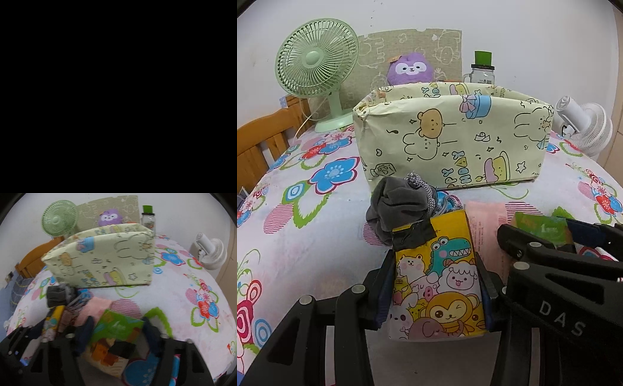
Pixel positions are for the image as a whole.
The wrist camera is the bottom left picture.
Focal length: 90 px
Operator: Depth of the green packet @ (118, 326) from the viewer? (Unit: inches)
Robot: About 4.0 in.
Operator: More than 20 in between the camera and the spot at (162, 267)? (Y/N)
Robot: N.
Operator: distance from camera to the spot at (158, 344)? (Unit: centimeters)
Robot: About 6.7 cm.
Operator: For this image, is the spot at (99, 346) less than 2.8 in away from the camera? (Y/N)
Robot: N.
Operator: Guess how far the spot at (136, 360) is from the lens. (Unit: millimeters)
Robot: About 89 mm.
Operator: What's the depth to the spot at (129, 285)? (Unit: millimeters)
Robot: About 172 mm.
